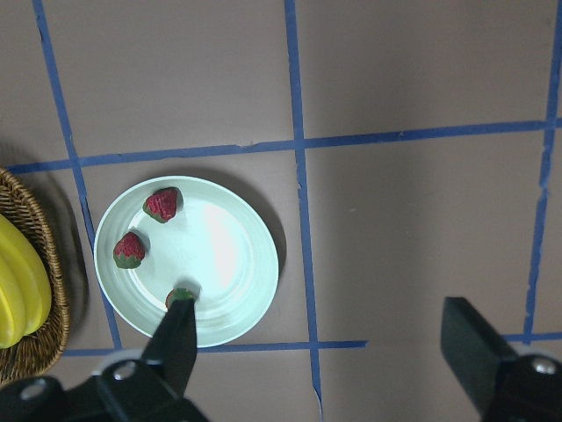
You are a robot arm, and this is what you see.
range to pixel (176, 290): 45 cm
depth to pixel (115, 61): 40 cm
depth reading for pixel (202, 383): 50 cm
